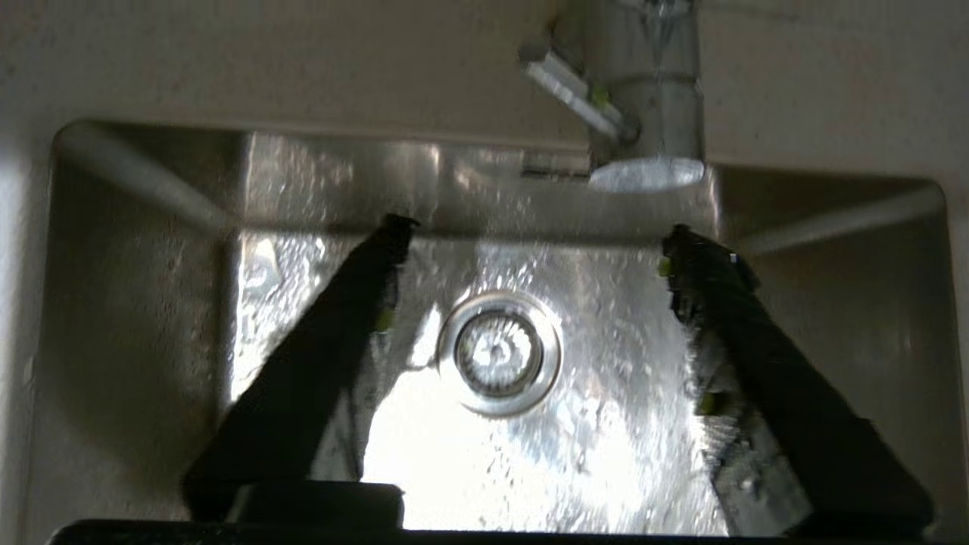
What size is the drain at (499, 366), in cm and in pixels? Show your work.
Physical size ~ 11.3 cm
Edges: (499, 291), (499, 415)
Size in pixels = 415 - 291 = 124 px
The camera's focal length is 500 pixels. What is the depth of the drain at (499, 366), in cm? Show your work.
Depth = focal length * physical size / size in pixels = 500 * 11.3 / 124 = 45.6 cm
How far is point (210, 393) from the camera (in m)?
0.396
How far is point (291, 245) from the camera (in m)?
0.420
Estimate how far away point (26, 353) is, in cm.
21.8
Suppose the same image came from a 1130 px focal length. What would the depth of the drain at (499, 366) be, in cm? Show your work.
Depth = focal length * physical size / size in pixels = 1130 * 11.3 / 124 = 103.0 cm
